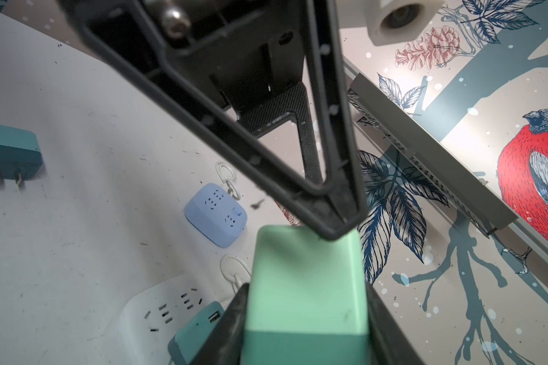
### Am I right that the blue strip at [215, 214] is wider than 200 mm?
Nope

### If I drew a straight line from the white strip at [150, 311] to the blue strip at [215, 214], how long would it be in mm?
About 176 mm

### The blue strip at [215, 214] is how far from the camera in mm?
About 373 mm

